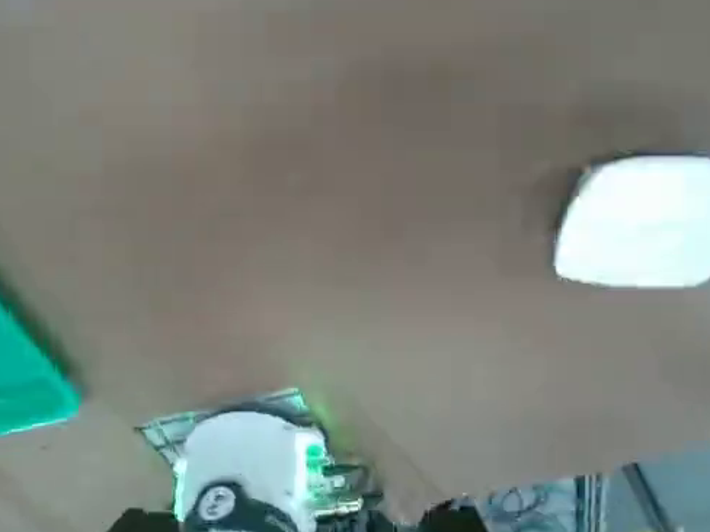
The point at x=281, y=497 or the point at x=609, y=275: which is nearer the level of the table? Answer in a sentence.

The one that's lower is the point at x=609, y=275.

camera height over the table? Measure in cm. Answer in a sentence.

The camera is 42.7 centimeters above the table.

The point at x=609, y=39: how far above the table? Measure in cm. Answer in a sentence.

Relative to the table, the height of the point at x=609, y=39 is 0.0 centimeters.

